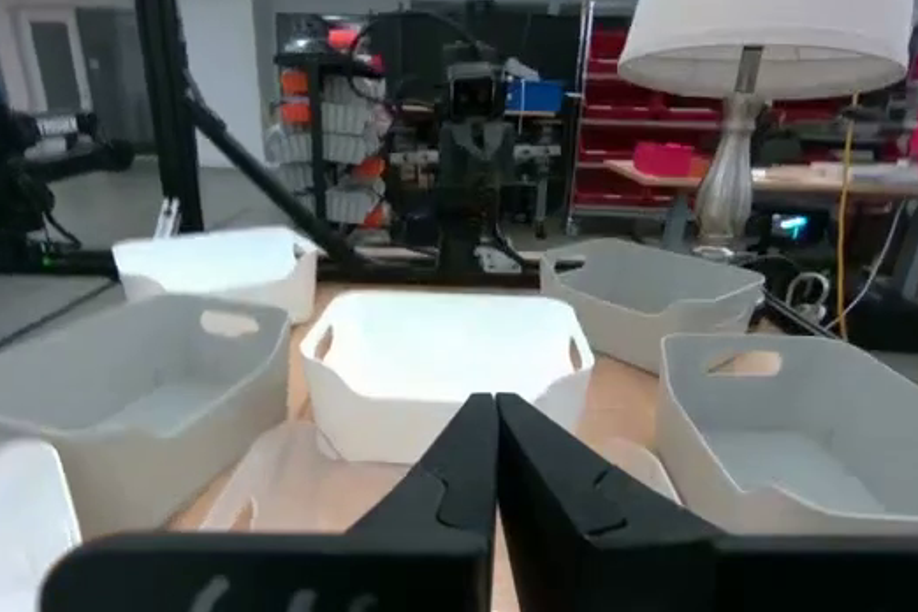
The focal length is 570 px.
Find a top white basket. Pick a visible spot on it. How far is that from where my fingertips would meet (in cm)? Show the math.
Where the fingertips would meet: at (492, 414), depth: about 10.9 cm
Top white basket: at (245, 264), depth: about 69.0 cm
Forward = object depth - fingertip depth = 69.0 - 10.9 = 58.1 cm
Right of the fingertips: about -24.3 cm
Down from the fingertips: about -8.2 cm
Straight-line distance = sqrt(forward^2 + right^2 + down^2) = sqrt(58.1^2 + (-24.3)^2 + (-8.2)^2) = 63.5 cm
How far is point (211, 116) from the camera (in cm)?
69.0
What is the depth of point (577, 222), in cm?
460.1
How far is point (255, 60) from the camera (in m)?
4.18
